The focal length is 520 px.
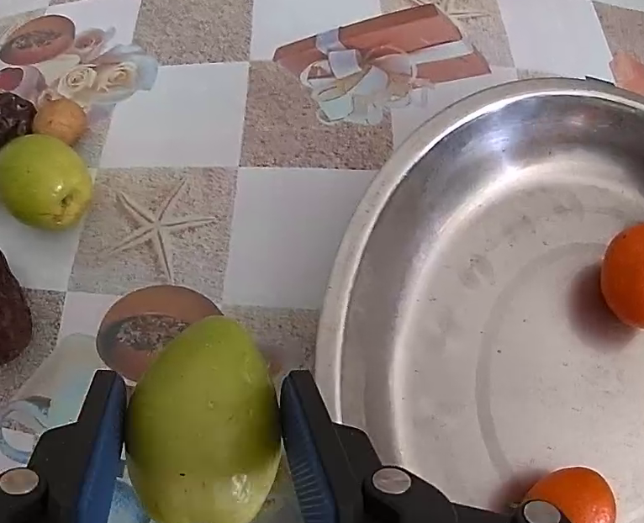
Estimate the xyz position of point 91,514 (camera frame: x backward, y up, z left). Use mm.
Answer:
(-72, -42, 36)

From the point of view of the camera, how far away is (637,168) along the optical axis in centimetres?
20.7

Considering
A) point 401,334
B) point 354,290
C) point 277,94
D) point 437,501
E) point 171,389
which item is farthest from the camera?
point 277,94

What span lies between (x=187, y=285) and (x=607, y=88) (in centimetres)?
20.1

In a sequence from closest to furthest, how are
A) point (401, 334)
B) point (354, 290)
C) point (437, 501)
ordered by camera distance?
point (437, 501) → point (354, 290) → point (401, 334)

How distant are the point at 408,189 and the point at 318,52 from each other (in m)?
0.099

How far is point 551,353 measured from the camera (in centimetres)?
18.6

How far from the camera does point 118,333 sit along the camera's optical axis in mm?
188

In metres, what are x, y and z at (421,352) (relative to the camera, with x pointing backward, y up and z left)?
(-0.185, -0.033, -0.037)

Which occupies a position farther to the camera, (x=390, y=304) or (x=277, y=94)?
(x=277, y=94)

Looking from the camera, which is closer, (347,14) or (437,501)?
(437,501)

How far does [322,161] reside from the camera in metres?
0.218

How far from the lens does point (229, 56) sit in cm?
24.0

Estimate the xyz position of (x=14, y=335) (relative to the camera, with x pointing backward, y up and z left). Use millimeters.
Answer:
(-169, -29, 115)

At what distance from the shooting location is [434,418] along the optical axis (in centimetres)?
17.6

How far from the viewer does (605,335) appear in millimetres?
188

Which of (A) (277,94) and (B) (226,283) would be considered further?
(A) (277,94)

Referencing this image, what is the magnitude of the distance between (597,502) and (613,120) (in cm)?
15.3

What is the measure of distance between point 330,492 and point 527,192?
169mm

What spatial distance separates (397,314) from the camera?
0.608 ft

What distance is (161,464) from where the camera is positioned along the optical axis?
101 millimetres

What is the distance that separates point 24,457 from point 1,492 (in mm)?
125

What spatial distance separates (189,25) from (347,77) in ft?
0.301
